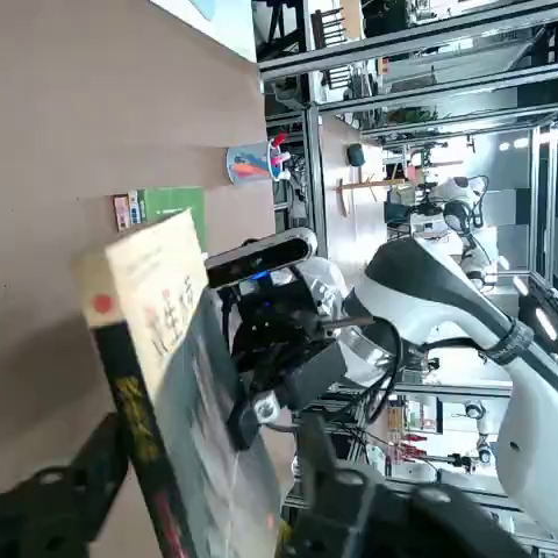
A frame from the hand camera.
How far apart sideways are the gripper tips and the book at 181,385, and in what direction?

left by 12 millimetres

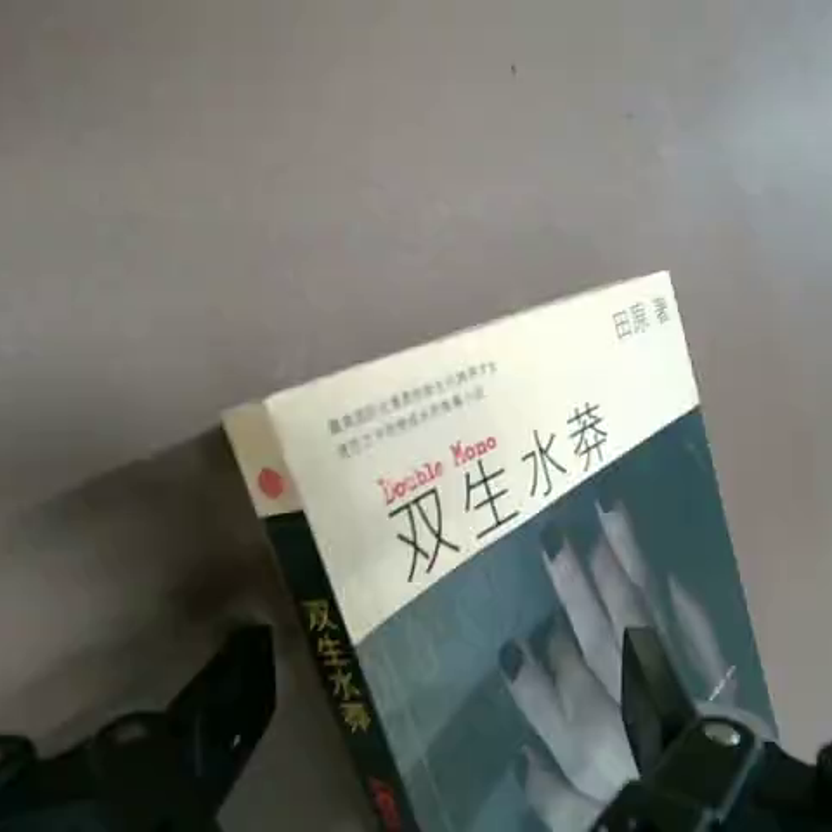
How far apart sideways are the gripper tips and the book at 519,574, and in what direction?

right by 16 millimetres

